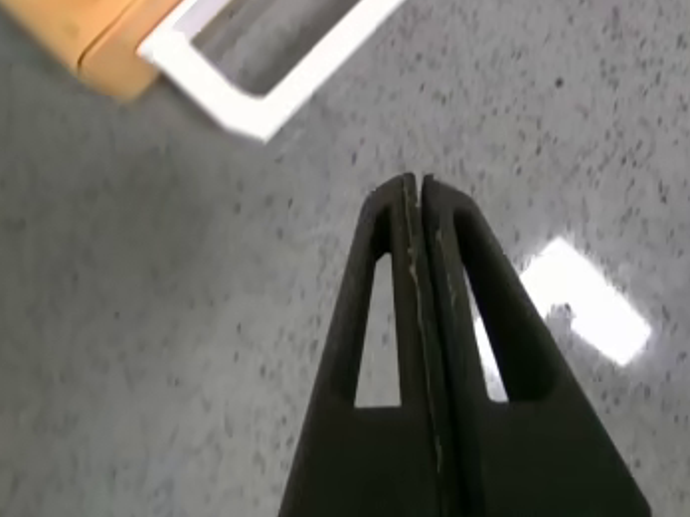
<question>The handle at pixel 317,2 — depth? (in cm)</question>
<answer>29.1</answer>
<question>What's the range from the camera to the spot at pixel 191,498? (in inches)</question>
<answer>12.0</answer>
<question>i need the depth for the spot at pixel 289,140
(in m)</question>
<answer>0.295</answer>
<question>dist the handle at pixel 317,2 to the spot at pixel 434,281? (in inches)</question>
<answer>9.1</answer>
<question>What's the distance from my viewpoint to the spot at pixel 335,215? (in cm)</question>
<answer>29.8</answer>
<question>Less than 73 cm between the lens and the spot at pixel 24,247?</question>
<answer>yes</answer>
